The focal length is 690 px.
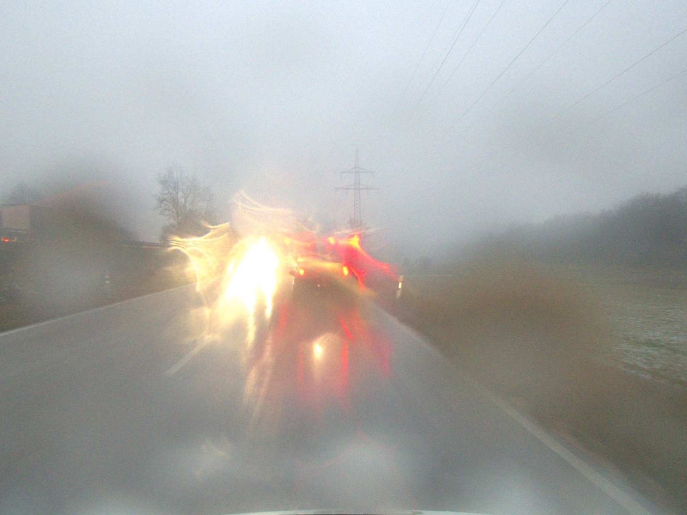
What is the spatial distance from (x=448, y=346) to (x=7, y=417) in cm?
712

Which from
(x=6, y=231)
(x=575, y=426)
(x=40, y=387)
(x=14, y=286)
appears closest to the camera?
(x=575, y=426)

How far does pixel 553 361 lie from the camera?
9.56m

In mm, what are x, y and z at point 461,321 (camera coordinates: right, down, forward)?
(2585, 1344, 15270)

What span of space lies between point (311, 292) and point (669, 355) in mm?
20842

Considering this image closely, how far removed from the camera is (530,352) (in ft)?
33.4

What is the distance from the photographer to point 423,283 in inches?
907

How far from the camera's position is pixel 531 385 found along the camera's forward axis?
27.2 feet

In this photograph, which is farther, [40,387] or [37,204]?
[37,204]

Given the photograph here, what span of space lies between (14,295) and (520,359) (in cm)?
3141

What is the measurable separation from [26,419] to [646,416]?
227 inches

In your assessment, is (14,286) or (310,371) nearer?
(310,371)

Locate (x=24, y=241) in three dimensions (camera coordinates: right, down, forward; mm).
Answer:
(-29298, -1363, 63277)

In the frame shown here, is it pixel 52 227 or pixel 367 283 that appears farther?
pixel 52 227

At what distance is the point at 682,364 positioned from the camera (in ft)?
95.9

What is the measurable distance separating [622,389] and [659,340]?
3257 centimetres

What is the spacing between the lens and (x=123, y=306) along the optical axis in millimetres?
22279

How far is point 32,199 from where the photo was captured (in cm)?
6332

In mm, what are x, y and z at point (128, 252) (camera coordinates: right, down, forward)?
(-7015, -159, 22511)

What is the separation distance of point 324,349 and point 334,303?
3.68ft

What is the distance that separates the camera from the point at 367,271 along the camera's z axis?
56.9ft

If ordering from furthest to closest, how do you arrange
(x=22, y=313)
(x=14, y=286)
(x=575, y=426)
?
(x=14, y=286) → (x=22, y=313) → (x=575, y=426)

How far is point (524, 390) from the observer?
792cm
